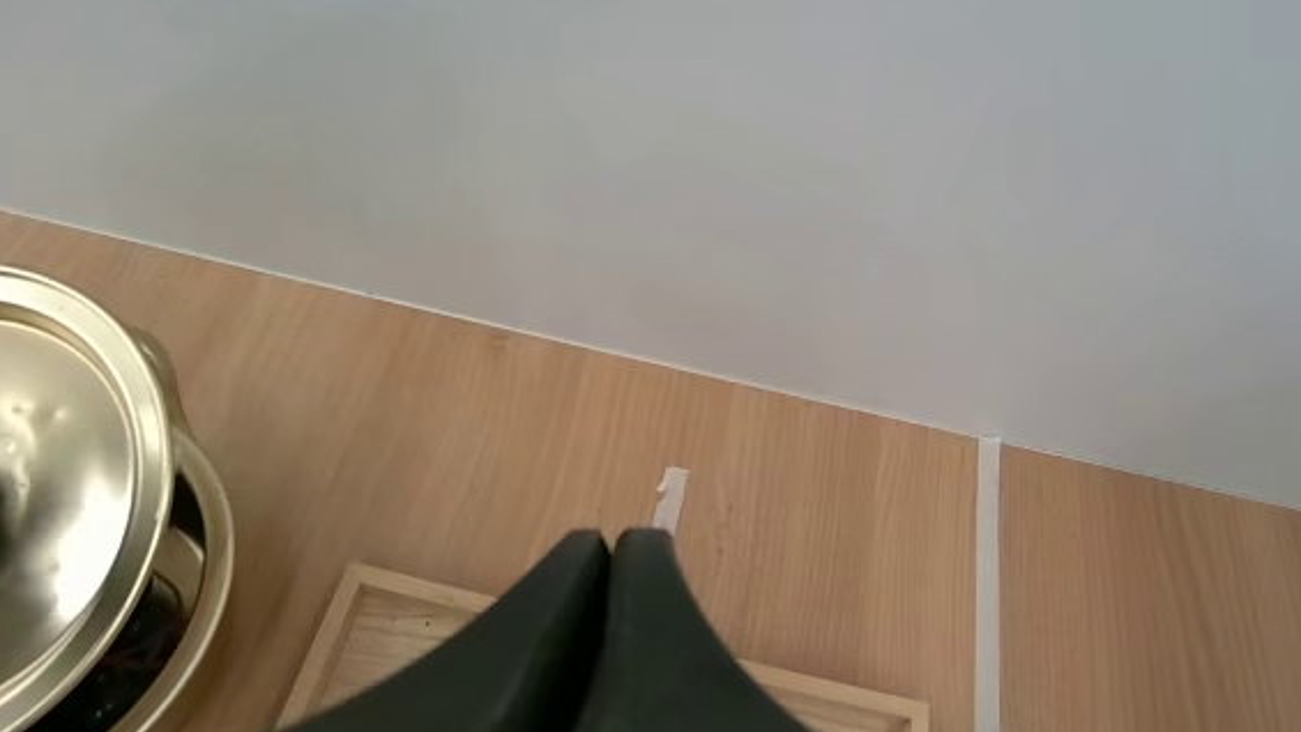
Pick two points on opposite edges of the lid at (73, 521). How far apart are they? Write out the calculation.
True size ≈ 13.5 cm
Edge pixels: (73, 291), (73, 684)
Size in pixels = 684 - 291 = 393 px
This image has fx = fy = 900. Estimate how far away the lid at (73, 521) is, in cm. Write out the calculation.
Distance from the camera = focal length * true size / size in pixels = 900 * 13.5 / 393 = 30.9 cm
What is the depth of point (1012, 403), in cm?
46.3
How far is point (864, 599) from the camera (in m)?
0.434
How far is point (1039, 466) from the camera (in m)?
0.488
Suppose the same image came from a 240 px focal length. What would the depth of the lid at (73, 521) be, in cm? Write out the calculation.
Distance from the camera = focal length * true size / size in pixels = 240 * 13.5 / 393 = 8.2 cm
